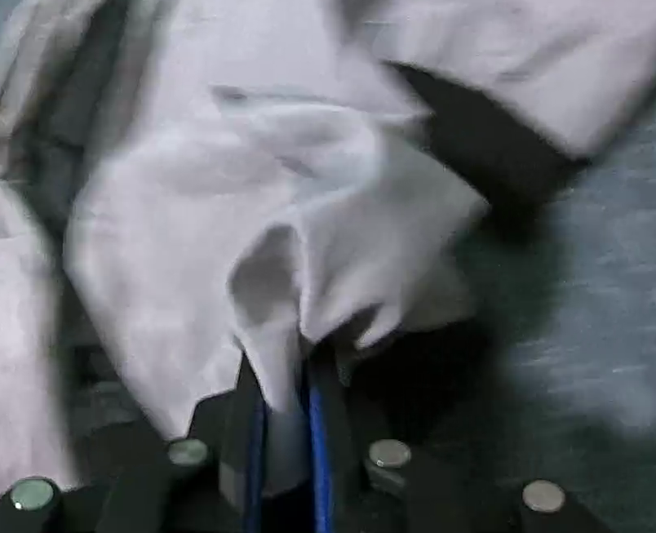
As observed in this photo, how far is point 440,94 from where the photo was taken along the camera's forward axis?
0.181m

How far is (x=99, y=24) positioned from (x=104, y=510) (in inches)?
18.12

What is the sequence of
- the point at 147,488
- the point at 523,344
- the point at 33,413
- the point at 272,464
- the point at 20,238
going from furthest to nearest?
the point at 20,238, the point at 33,413, the point at 523,344, the point at 272,464, the point at 147,488

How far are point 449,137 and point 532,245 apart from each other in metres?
0.050

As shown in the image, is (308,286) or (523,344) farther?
(523,344)

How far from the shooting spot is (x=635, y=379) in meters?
0.134

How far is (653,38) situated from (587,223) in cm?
6.9

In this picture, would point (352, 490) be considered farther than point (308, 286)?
No

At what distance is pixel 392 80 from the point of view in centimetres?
19.3

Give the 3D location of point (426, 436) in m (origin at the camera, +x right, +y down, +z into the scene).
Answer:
(0.035, 0.060, 0.167)

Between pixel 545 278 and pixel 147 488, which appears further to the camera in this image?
pixel 545 278

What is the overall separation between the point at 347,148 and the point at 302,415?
6.7 centimetres

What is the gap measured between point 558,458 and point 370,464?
0.097 m

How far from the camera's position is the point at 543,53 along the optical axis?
0.158 metres

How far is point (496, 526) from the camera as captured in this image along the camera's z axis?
68 millimetres

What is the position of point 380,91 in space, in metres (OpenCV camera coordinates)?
(0.022, -0.070, 0.194)

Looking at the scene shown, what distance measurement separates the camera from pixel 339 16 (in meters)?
0.214

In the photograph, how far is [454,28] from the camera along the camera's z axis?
0.181 m

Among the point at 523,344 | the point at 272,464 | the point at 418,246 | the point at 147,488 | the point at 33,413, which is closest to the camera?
the point at 147,488

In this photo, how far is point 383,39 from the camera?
20.1cm

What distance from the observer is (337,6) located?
0.214 m

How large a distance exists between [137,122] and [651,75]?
0.305 meters

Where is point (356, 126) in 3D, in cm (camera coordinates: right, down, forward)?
(0.8, -3.6, 12.5)
